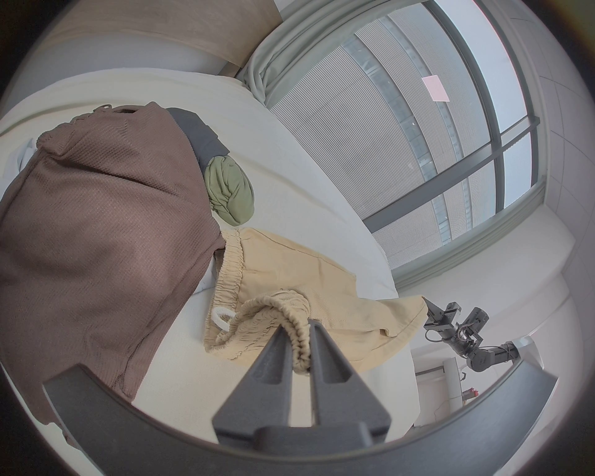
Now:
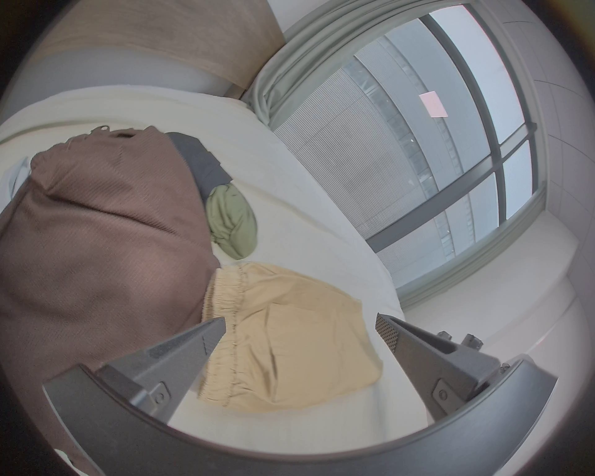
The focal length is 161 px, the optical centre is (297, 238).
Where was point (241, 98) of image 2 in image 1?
[236, 75]
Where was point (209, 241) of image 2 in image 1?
[208, 206]
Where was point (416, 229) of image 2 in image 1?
[413, 211]
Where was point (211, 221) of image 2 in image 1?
[209, 189]
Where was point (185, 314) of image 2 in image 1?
[186, 268]
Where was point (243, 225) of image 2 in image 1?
[240, 193]
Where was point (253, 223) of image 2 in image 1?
[249, 192]
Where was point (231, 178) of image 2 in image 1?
[227, 151]
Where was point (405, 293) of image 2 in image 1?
[400, 274]
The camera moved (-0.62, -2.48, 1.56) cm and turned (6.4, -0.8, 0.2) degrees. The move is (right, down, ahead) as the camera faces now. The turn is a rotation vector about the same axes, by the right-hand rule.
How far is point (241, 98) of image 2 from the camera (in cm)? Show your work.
In image 1: (236, 75)
Lens distortion: too large to triangulate
Depth by eye ~ 76.5 cm
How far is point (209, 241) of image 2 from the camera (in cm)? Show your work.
In image 1: (208, 206)
Lens distortion: too large to triangulate
Depth by eye ~ 19.0 cm
